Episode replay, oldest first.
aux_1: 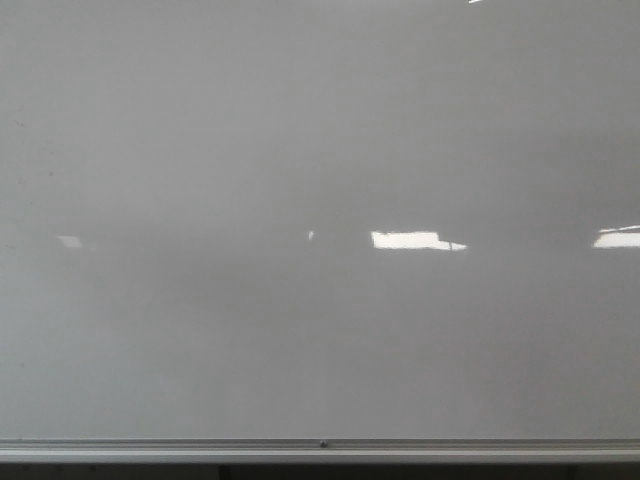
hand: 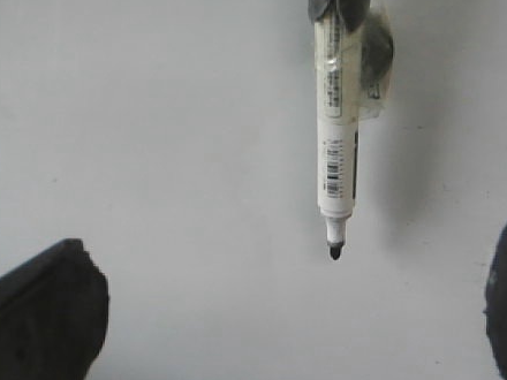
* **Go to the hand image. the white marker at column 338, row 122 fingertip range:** 0.095 metres
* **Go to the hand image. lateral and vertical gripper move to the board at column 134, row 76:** 0.064 metres to the left / 0.022 metres up
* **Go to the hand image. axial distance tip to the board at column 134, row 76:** 0.131 metres
